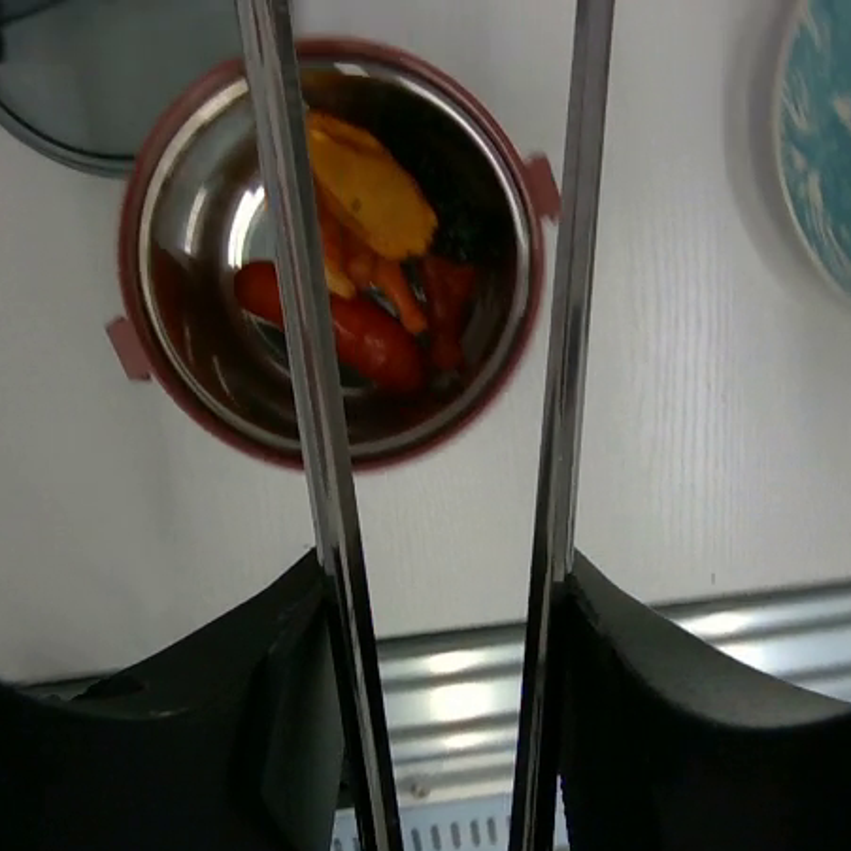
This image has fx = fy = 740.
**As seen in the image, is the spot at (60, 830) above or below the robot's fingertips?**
below

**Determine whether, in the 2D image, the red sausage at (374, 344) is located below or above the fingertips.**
above

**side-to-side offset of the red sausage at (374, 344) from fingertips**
left 3.0 cm

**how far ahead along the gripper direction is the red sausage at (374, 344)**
15.7 cm

